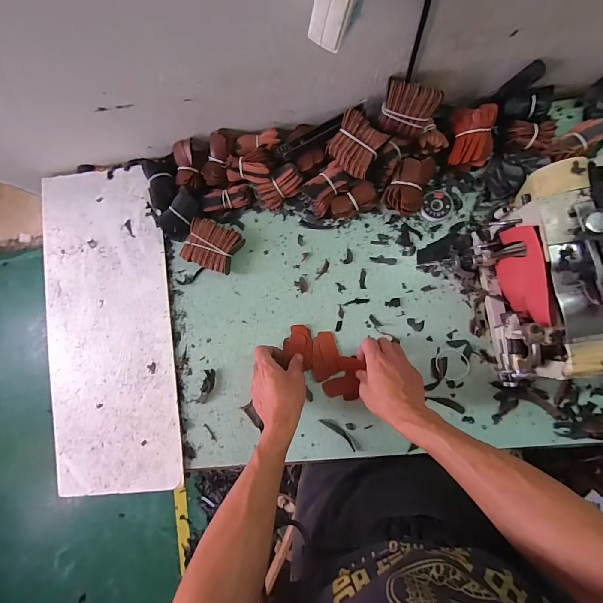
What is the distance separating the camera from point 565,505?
11.11 inches

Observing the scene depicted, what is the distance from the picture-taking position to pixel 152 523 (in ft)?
4.177

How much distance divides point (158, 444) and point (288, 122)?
0.567 meters

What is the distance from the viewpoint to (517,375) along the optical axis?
1.486 ft

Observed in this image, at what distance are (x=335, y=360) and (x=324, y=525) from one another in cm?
22.1

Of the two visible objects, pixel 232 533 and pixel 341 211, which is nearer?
pixel 232 533

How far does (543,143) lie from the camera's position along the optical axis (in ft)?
1.645

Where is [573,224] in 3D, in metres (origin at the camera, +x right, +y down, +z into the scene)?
(0.313, -0.089, 0.383)

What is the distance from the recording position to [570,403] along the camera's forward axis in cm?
49.8

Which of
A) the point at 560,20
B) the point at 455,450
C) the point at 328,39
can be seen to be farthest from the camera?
the point at 560,20

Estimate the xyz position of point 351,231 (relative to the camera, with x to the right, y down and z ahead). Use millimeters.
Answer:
(83, -117, 556)

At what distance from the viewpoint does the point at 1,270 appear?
1.368 metres

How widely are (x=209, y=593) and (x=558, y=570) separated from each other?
0.974 feet

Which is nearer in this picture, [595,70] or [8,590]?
[595,70]

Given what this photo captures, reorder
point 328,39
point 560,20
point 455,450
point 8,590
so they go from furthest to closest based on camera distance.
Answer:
point 8,590
point 560,20
point 455,450
point 328,39

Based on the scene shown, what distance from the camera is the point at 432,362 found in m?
0.528

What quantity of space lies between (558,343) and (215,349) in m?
0.480

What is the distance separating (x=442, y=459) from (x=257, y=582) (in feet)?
0.747

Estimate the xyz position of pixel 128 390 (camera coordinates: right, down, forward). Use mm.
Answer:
(-292, 151, 561)

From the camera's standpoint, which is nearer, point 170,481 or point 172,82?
point 172,82

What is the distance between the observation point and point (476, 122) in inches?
19.20

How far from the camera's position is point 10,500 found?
4.527 ft

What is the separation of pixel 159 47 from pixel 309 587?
0.608 meters
